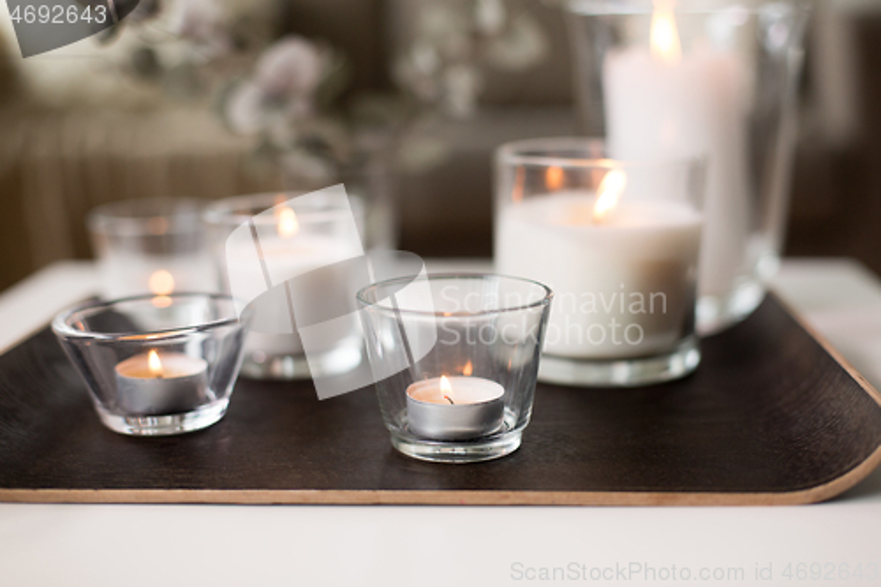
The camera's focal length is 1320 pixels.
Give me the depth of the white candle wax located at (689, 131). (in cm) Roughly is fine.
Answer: approx. 69 centimetres
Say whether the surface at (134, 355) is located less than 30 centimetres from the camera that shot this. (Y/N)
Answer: N
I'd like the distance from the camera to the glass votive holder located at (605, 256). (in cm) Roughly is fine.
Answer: approx. 61 centimetres
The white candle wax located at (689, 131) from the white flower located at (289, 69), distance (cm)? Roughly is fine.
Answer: approx. 24 centimetres
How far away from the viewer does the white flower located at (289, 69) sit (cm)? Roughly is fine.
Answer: approx. 78 centimetres
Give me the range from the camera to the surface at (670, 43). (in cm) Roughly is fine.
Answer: approx. 68 centimetres
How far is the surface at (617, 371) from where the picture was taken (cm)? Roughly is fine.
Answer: approx. 62 centimetres
